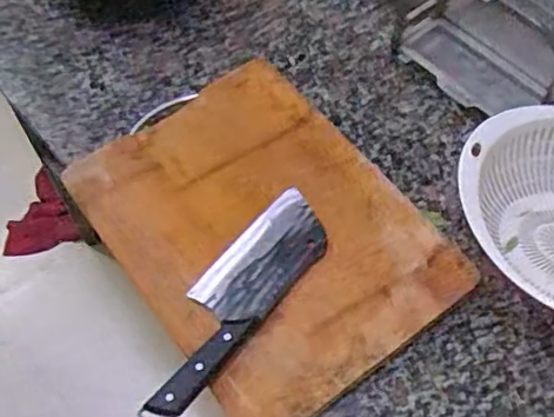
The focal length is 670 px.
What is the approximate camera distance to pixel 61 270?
150.7cm

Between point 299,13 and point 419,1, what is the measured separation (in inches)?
6.44

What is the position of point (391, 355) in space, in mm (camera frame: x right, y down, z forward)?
(115, 147, 672)

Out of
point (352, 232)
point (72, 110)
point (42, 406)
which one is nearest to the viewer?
point (352, 232)

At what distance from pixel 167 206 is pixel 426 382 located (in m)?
0.340

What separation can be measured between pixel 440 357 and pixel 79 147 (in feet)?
1.584

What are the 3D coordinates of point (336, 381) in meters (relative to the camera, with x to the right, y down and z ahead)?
(0.059, 0.169, 0.655)

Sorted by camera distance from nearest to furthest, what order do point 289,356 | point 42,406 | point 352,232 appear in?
point 289,356, point 352,232, point 42,406

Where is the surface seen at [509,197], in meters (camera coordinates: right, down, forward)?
(0.258, -0.012, 0.748)

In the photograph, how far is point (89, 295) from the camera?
1.482 meters

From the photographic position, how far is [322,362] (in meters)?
0.666

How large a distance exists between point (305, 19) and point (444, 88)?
0.215 meters

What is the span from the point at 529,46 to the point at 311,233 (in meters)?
0.374

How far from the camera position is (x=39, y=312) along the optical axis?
4.809 feet

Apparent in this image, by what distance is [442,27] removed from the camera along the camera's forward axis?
0.861 meters

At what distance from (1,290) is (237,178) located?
3.051 feet

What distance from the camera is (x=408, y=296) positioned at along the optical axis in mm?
698

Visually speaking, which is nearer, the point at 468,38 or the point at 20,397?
the point at 468,38

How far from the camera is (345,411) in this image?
65.6cm

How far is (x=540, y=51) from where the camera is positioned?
0.841 meters

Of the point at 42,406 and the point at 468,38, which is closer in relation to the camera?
the point at 468,38

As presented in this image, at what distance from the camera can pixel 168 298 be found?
697 mm

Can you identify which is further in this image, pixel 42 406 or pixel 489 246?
pixel 42 406
